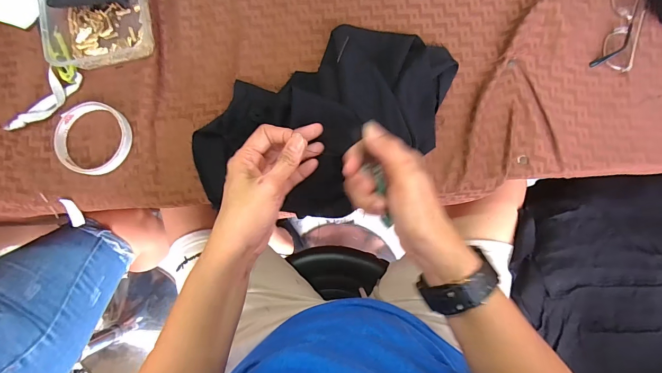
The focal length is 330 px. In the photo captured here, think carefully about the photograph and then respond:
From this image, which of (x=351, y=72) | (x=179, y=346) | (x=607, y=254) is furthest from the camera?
(x=607, y=254)

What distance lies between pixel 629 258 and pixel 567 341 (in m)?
0.145

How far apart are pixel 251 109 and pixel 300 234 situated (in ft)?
2.273

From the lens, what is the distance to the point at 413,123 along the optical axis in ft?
1.235

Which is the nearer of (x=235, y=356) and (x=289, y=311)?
(x=235, y=356)

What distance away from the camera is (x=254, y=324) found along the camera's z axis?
456 mm

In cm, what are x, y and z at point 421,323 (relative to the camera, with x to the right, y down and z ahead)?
(12.1, 18.5, 43.8)

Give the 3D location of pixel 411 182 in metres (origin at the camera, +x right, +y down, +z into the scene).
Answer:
(0.064, -0.003, 0.259)

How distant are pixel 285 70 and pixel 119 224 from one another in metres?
0.455

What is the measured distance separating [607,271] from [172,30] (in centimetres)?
67.7

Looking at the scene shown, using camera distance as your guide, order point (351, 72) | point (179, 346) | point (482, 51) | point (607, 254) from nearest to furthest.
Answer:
point (179, 346) < point (351, 72) < point (482, 51) < point (607, 254)

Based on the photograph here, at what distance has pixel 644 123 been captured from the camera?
39.5 cm

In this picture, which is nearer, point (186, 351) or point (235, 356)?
point (186, 351)

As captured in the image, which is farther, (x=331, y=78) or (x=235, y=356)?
(x=235, y=356)

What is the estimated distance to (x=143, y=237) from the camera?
67.0 cm

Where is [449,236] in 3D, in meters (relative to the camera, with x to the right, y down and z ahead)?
(0.097, 0.040, 0.267)

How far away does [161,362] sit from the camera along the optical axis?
278 millimetres

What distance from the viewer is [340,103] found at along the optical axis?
0.369 m

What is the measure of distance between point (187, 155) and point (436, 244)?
293 millimetres

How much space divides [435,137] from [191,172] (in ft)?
0.969

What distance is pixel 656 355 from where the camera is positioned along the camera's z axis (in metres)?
0.449

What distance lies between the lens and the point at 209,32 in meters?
0.416

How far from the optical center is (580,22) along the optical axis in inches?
15.73
